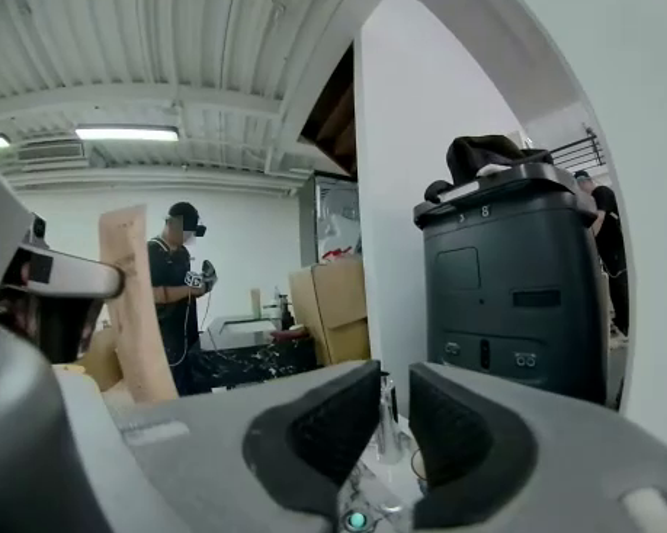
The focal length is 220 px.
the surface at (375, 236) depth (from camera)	0.900 metres
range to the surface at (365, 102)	0.946 metres
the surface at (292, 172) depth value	3.144 metres
